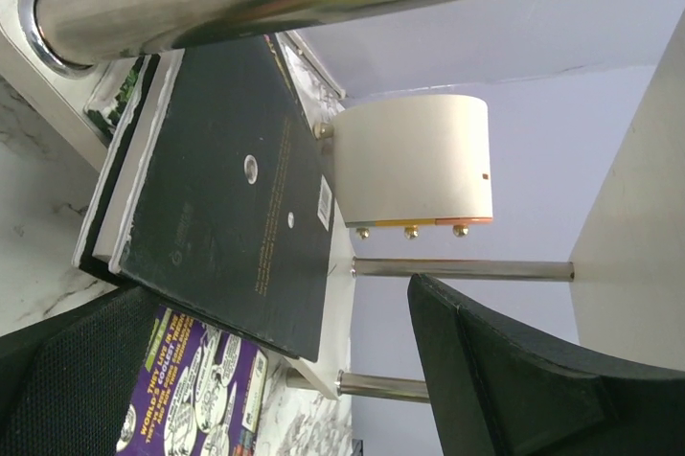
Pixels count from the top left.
| the purple book lateral position vs fingertips | Left 6.7 centimeters. |
| forward distance from the fingertips along the approach axis to the metal tube located at (477, 269) | 21.8 centimeters. |
| sideways alignment to the metal tube located at (477, 269) | Right 23.2 centimeters. |
